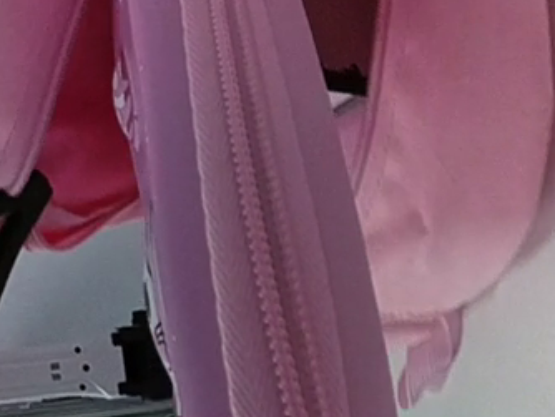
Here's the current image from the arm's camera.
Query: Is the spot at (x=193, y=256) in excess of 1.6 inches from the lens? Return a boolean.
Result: true
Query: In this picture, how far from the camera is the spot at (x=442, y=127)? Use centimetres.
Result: The camera is 18.1 centimetres from the spot at (x=442, y=127).
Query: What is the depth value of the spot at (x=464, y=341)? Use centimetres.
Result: Maybe 25.9 centimetres.
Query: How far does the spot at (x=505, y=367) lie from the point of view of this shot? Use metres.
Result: Looks like 0.230 metres.
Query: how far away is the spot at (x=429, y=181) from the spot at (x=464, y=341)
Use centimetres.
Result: ~10.7 centimetres
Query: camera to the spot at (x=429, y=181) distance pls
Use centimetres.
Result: 19.1 centimetres.
